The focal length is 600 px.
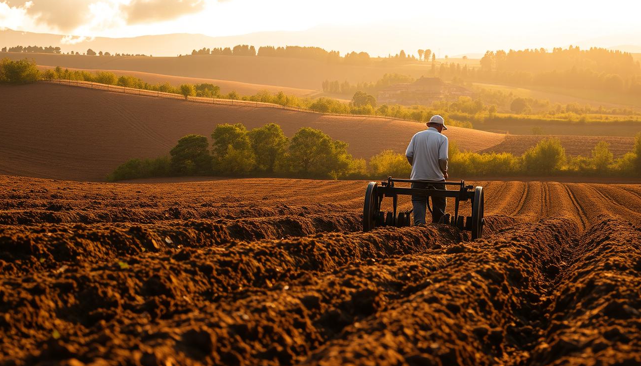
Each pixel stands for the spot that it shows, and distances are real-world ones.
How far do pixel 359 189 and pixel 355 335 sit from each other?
29627 millimetres

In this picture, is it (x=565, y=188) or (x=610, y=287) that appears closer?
(x=610, y=287)

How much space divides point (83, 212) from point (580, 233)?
46.8 ft

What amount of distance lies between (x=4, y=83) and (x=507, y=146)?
213ft

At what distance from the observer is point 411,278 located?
7.54 metres

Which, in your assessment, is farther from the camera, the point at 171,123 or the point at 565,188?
the point at 171,123

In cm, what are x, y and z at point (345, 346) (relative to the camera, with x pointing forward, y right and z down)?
(465, 19, 126)

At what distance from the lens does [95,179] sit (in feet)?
167

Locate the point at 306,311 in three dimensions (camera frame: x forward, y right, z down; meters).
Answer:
(5.70, -0.13, 1.22)

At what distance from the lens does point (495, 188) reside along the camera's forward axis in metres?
37.4

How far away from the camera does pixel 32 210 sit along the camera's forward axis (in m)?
14.7

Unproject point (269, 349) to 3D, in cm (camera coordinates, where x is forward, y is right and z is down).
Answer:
(490, -42, 136)

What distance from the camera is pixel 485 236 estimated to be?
1508 centimetres

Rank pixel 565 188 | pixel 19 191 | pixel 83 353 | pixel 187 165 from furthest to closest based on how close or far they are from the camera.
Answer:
pixel 187 165 → pixel 565 188 → pixel 19 191 → pixel 83 353

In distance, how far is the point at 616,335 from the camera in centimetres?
526

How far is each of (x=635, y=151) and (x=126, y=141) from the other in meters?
50.0

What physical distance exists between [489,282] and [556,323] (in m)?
1.11

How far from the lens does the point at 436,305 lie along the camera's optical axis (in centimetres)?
578

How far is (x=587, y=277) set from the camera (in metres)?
7.91

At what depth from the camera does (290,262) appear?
8228mm

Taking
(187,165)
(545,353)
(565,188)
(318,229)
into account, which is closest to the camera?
(545,353)

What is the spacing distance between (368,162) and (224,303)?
2238 inches
